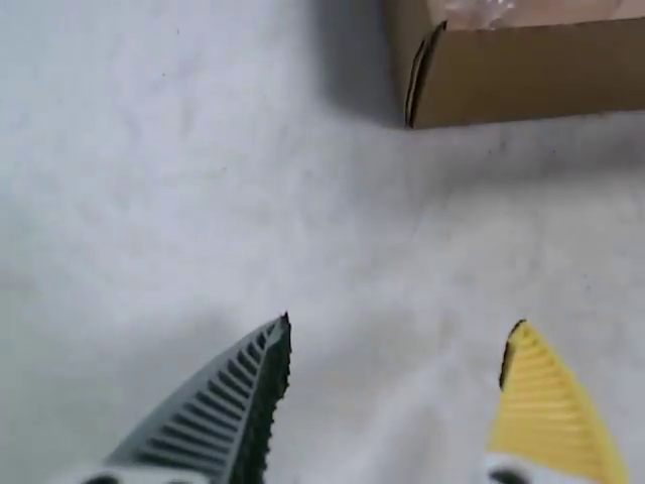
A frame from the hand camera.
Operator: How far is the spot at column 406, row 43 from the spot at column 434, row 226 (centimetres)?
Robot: The distance is about 6.4cm.
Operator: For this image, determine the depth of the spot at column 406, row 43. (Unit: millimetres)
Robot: About 158mm from the camera.
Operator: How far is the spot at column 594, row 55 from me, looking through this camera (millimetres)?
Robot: Roughly 143mm.
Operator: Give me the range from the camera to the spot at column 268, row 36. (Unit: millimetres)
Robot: I'd estimate 188mm.
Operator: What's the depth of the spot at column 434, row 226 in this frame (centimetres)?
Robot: Around 16.4cm.
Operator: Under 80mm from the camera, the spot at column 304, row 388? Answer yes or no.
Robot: no
